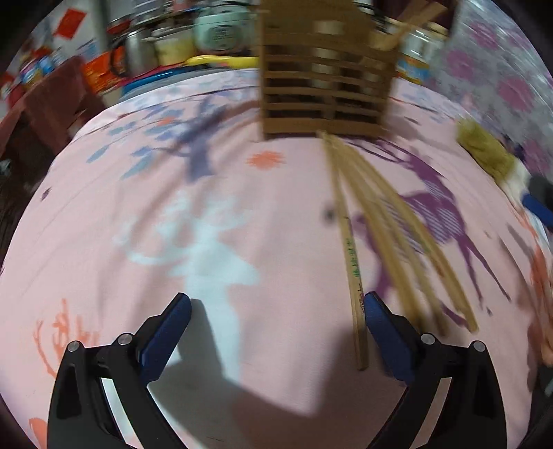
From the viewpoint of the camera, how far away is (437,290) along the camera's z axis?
11.9cm

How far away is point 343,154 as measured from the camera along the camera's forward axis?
0.621 ft

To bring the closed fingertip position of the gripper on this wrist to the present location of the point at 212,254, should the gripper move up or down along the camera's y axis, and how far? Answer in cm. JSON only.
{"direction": "up", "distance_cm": 2.3}

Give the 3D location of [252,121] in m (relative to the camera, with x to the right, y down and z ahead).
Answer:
(-0.029, -0.133, 0.223)

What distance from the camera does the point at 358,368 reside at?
0.308 feet

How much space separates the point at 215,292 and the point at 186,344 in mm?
36

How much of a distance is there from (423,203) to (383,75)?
13.6cm

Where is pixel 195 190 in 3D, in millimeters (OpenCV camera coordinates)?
(-65, -35, 157)

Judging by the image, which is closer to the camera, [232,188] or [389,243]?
[389,243]

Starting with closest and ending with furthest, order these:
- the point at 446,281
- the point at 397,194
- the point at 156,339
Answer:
the point at 156,339, the point at 446,281, the point at 397,194

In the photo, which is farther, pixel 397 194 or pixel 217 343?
pixel 397 194

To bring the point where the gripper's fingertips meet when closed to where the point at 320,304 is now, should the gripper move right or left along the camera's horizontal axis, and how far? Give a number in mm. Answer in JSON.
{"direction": "right", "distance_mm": 24}

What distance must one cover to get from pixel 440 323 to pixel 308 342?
9.5 centimetres

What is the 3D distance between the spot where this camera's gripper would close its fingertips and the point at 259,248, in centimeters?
2.9

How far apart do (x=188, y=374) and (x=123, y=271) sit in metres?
0.08

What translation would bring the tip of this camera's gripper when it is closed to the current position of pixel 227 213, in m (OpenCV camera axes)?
(-0.035, -0.050, 0.015)

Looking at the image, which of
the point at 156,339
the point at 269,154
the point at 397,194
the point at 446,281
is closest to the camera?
the point at 156,339

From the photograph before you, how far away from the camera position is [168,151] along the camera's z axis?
0.598ft

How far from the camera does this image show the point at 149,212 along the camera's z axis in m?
0.14

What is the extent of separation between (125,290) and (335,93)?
241 millimetres

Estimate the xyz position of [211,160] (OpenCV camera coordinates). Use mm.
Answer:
(-60, -68, 178)

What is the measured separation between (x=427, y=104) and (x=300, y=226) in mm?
523

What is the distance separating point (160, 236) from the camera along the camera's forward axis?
0.13 meters

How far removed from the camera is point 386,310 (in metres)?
0.09

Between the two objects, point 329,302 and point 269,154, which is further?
point 269,154

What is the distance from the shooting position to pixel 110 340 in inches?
3.53

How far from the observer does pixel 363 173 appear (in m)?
0.18
